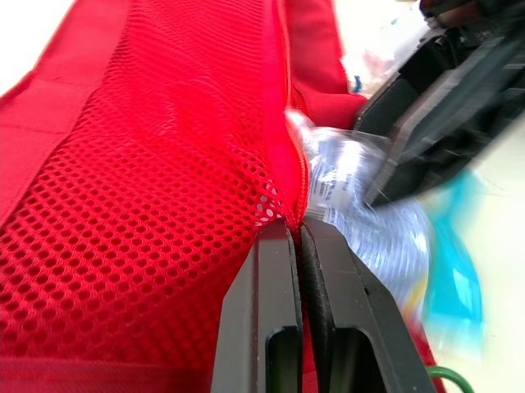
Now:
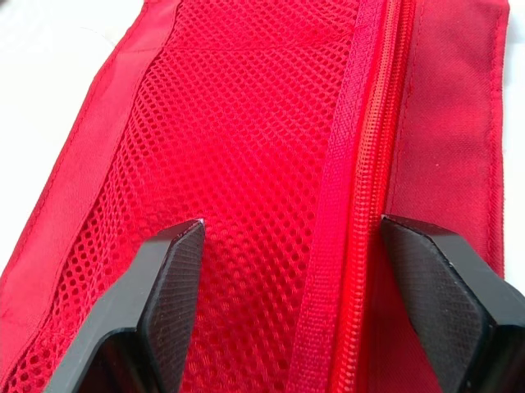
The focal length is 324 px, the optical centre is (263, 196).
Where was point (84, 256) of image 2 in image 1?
out of view
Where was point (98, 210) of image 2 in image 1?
out of view
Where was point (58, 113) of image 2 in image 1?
out of view
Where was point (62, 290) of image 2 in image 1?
out of view
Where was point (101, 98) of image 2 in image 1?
out of view
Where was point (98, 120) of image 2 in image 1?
out of view
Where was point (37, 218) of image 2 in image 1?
out of view
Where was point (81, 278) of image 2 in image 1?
out of view
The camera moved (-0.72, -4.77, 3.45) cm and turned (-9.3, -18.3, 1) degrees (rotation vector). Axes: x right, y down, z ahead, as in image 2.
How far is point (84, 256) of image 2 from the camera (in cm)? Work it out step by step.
Same point in image 1: out of view, so can't triangulate
Estimated depth ≈ 12.3 cm
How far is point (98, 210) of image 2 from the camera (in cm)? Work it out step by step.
Same point in image 1: out of view, so can't triangulate
Estimated depth ≈ 13.0 cm
